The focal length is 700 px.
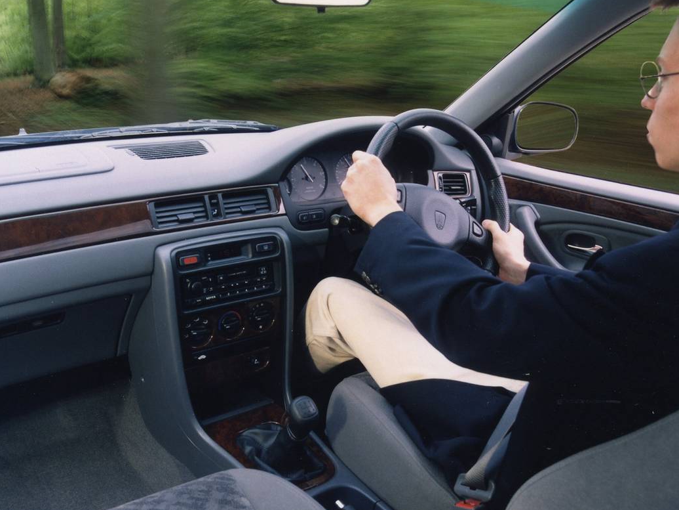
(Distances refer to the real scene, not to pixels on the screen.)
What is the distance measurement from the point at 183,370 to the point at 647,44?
1954 mm

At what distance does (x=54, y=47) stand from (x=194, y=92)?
2508 mm

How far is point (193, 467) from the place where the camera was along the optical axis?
2.49 metres

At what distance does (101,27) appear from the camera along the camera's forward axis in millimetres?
6458

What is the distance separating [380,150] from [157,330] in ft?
3.12

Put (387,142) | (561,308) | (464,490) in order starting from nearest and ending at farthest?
(561,308)
(464,490)
(387,142)

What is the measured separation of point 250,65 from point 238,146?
3.51 meters

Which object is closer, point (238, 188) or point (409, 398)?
point (409, 398)

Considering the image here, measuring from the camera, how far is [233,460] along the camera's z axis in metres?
2.30

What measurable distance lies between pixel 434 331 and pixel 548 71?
1762 millimetres

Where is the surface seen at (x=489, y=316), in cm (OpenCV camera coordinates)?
(26, 11, 124)

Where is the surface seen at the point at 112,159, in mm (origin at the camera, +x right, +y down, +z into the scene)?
(-720, -303, 2224)

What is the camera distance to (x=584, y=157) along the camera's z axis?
293cm

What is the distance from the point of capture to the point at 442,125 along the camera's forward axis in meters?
2.21

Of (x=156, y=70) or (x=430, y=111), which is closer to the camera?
(x=430, y=111)

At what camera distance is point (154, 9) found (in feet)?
16.0

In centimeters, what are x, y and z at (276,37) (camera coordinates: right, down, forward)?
(-52, -181, 583)

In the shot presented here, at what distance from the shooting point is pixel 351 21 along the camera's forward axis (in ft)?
17.0

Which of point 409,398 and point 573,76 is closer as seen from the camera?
point 409,398

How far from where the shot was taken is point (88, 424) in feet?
9.19

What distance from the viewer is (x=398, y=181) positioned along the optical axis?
2.67 m

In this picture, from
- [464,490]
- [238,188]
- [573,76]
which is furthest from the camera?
[573,76]

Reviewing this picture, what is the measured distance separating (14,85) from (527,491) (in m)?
7.95
